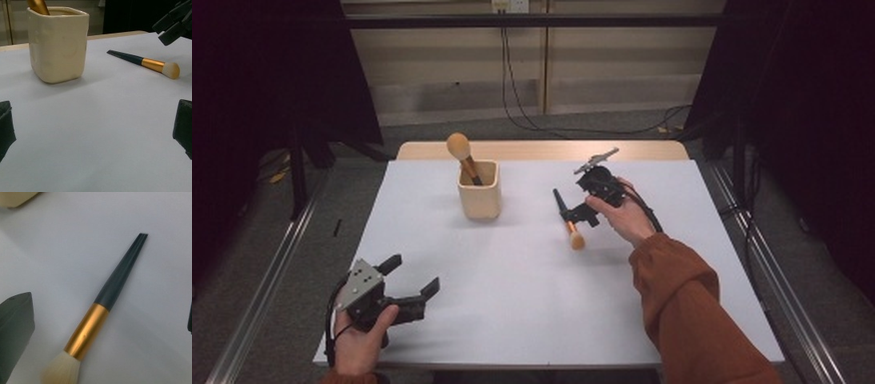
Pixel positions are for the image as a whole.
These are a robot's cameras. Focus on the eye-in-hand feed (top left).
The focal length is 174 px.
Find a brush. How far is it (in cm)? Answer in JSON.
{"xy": [146, 62], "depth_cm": 37.3}
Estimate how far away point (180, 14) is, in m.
0.349
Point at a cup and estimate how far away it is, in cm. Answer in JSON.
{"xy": [57, 44], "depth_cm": 25.4}
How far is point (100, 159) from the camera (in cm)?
18.0
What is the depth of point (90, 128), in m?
0.216
